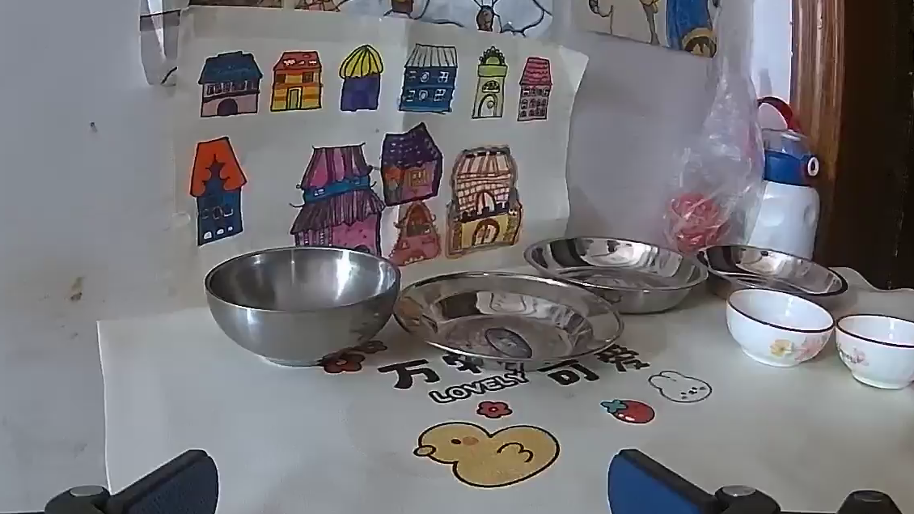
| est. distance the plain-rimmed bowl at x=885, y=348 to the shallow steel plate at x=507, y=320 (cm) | 28.3 |
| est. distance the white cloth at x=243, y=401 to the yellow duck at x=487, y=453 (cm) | 14.0 |
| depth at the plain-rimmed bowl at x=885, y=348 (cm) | 31.6 |
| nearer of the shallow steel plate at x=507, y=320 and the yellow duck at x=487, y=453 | yellow duck |
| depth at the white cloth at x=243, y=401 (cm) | 33.4 |
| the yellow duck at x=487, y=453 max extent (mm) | 71 |
